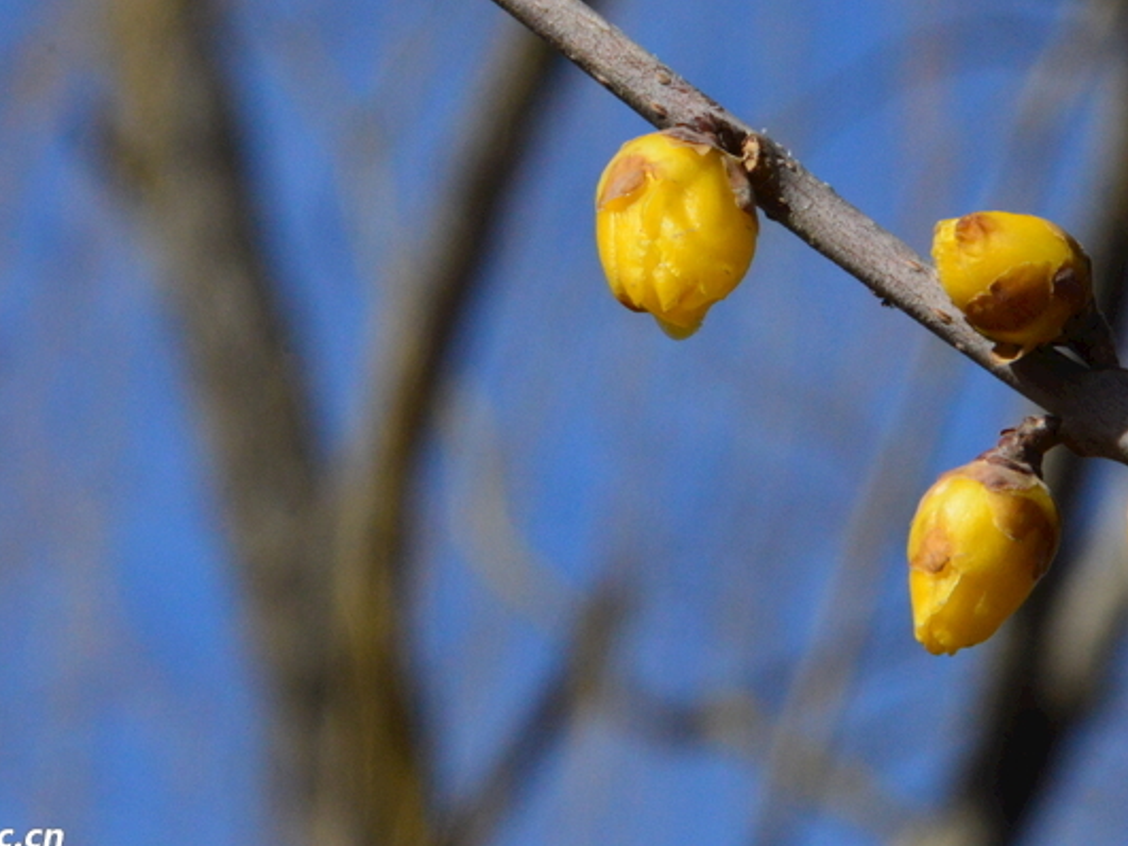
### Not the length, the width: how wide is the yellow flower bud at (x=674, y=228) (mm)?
9mm

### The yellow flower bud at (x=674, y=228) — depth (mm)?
149mm

